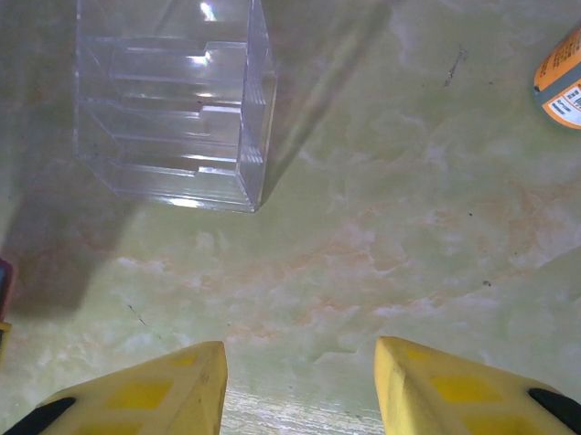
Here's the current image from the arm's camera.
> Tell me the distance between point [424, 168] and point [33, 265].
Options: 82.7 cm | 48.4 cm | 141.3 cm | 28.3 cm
28.3 cm
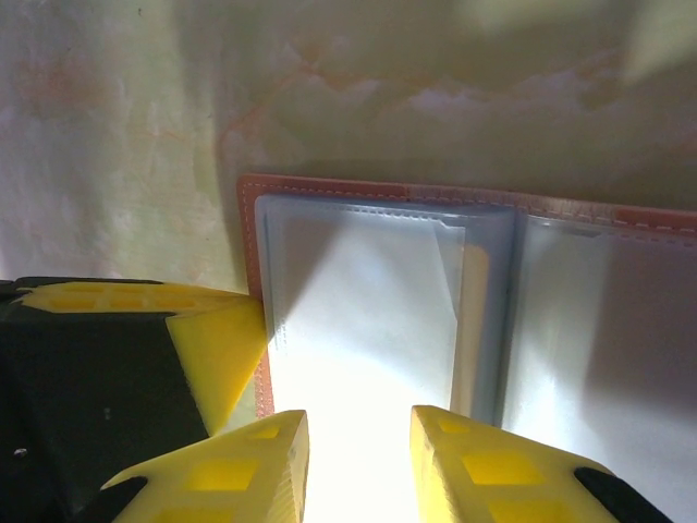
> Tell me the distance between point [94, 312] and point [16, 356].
1.8 cm
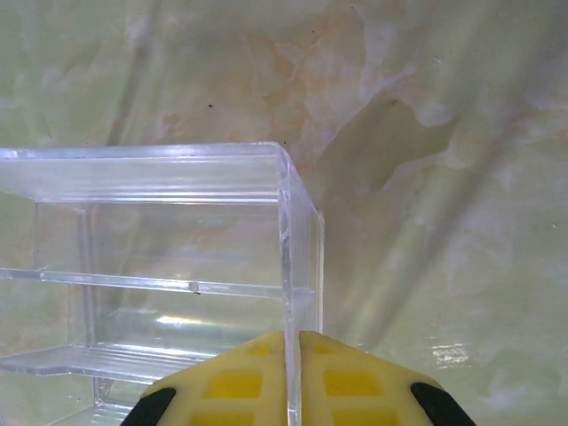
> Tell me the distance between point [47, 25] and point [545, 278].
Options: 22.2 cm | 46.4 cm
22.2 cm
